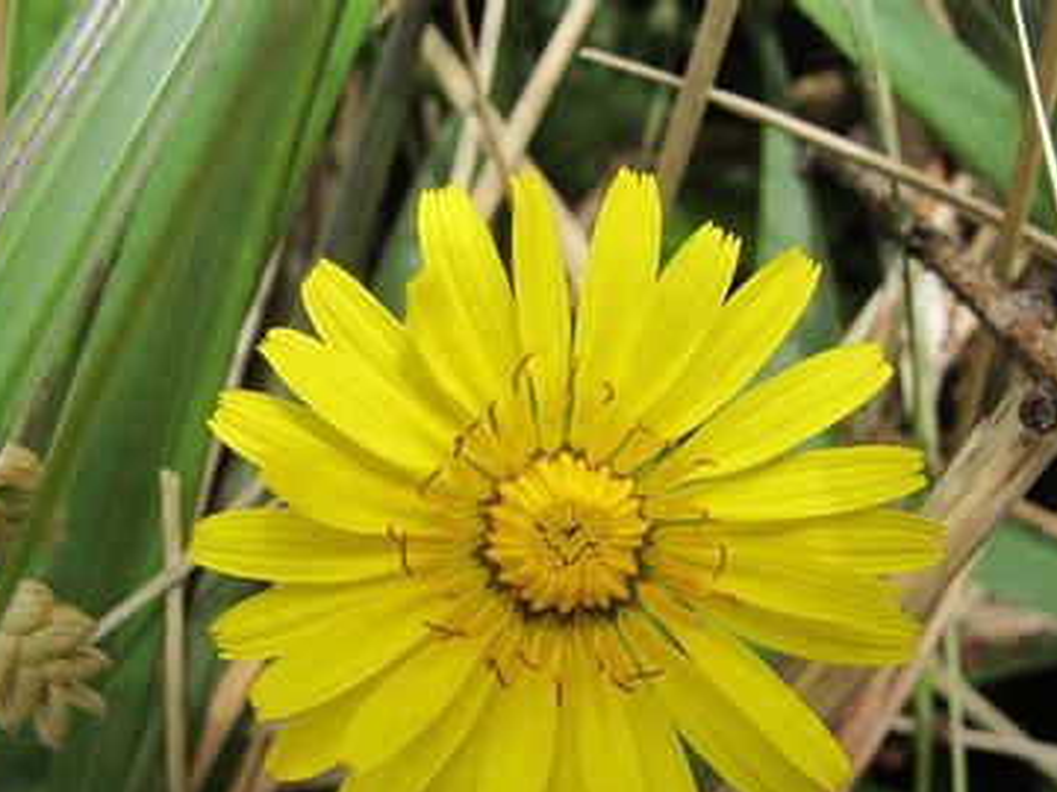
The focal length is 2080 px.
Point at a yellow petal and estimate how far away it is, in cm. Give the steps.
Location: (543, 301)
Endpoints: (528, 172), (554, 448)
Apparent span = sqrt((554 - 528)**2 + (448 - 172)**2) = 277 px
Physical span ~ 1.2 cm
Distance = focal length * physical span / apparent span = 2080 * 1.2 / 277 = 9.0 cm
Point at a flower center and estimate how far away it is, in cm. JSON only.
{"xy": [566, 534], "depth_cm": 9.2}
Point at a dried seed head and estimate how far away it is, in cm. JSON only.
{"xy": [27, 660], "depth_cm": 8.8}
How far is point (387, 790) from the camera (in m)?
0.091
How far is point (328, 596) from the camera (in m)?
0.091
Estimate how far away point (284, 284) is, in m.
0.115
